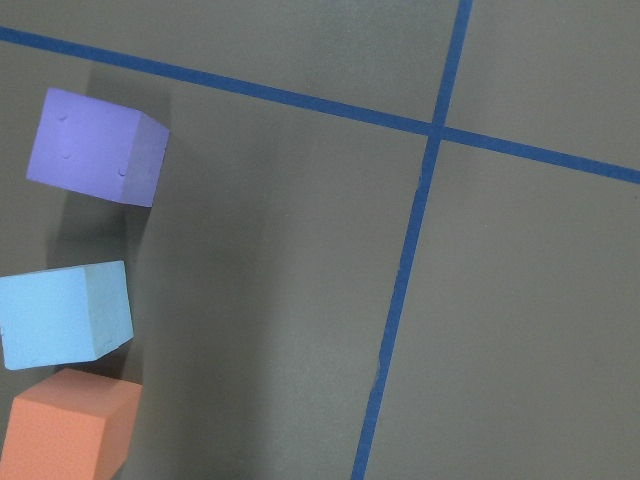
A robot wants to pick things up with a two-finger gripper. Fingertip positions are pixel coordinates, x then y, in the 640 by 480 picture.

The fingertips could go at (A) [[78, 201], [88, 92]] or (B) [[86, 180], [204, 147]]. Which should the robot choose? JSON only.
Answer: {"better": "A", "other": "finger_hits_object"}

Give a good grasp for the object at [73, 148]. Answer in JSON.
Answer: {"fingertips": [[73, 202], [132, 102]]}

